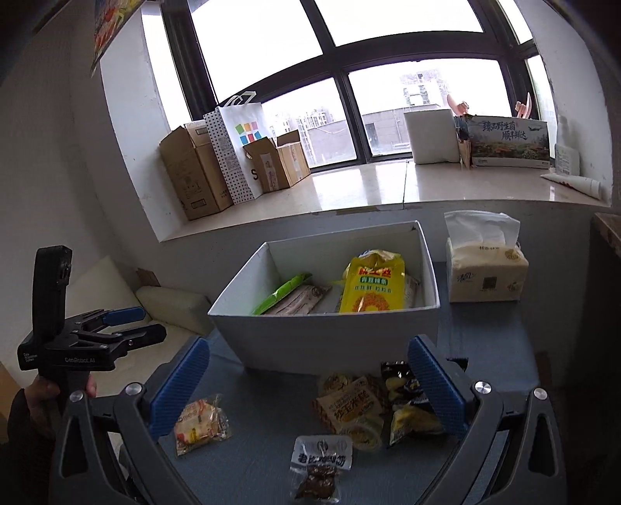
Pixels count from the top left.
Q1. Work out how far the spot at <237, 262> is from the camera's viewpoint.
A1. 70.7 cm or so.

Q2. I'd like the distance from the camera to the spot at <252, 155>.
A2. Close to 81.7 cm.

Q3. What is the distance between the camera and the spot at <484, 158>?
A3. Roughly 49.3 cm.

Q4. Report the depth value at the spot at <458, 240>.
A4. It's about 32.0 cm away.

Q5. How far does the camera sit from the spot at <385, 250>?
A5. I'd say 39.0 cm.

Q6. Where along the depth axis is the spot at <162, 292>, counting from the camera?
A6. I'd estimate 102.3 cm.

